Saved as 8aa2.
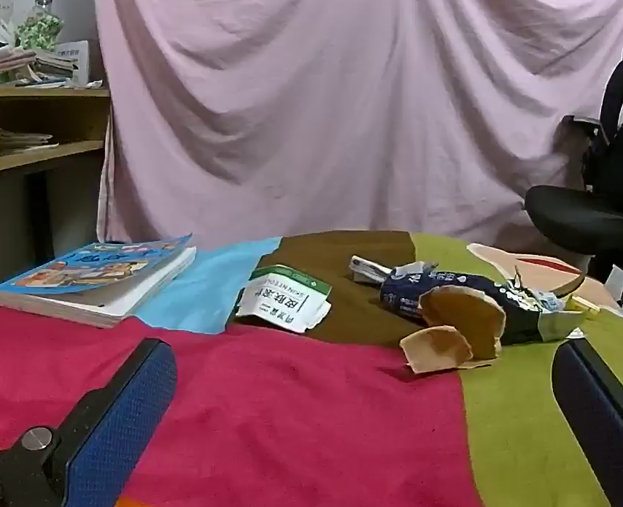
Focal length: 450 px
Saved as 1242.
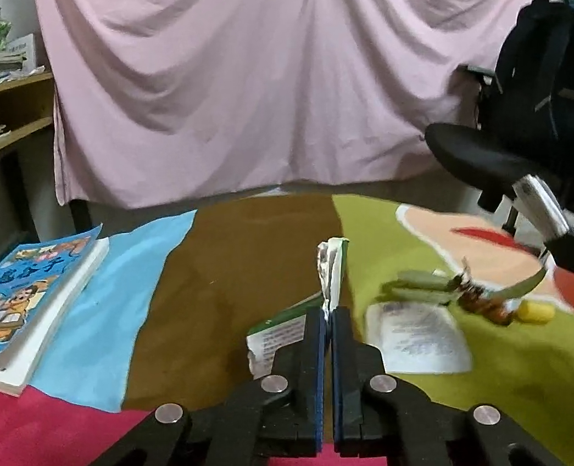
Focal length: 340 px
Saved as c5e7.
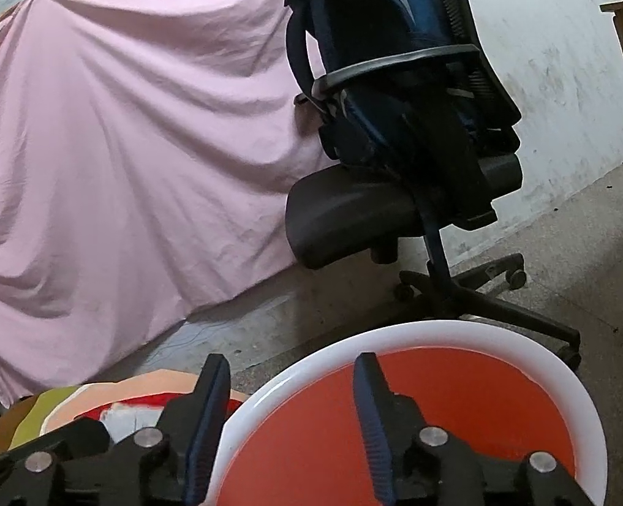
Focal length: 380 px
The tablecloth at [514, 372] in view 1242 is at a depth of one hundred sixty-one millimetres.
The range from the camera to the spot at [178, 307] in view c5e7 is one thousand one hundred one millimetres.
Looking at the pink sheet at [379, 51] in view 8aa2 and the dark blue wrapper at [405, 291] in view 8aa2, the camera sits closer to the dark blue wrapper.
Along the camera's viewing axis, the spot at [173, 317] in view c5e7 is one thousand one hundred four millimetres out.
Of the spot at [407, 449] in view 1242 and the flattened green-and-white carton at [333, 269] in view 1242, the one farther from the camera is the flattened green-and-white carton at [333, 269] in view 1242.
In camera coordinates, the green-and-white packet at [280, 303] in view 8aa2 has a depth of three hundred six millimetres.
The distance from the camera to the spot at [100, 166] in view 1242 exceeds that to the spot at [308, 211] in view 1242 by five hundred fifty-seven millimetres.
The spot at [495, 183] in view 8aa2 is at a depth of one thousand one hundred eighty-nine millimetres.
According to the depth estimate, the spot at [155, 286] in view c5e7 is one thousand sixty-one millimetres from the camera.
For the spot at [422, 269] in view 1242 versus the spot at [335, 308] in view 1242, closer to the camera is the spot at [335, 308] in view 1242.
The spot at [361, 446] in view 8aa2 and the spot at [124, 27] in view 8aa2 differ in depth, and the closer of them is the spot at [361, 446] in view 8aa2.
